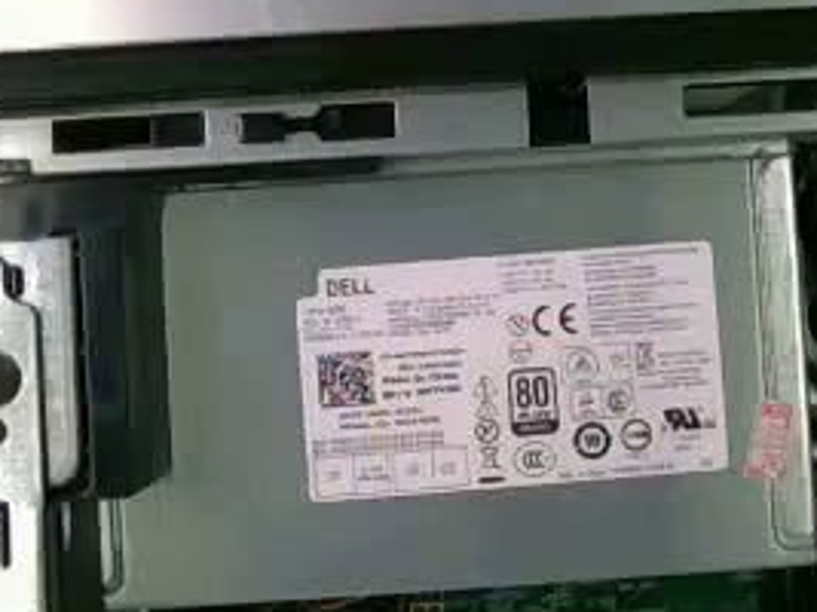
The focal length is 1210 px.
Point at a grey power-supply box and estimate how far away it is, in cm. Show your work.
Position in the image: (512, 374)
Edges: (168, 394), (803, 352)
Span in the image = √((803 − 168)² + (394 − 352)²) = 636 px
Real span ≈ 11.7 cm
Depth = focal length × real span / span in the image = 1210 × 11.7 / 636 = 22.3 cm
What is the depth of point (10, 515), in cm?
20.6
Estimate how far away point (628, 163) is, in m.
0.224
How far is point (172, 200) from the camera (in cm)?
22.2
